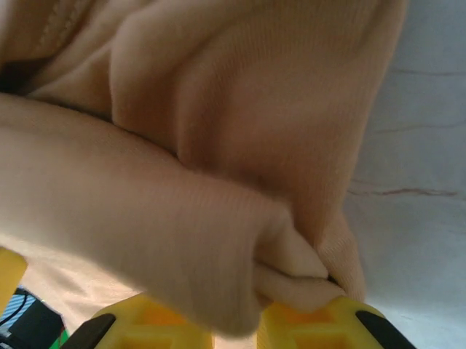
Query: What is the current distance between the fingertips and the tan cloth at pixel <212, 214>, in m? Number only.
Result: 0.047
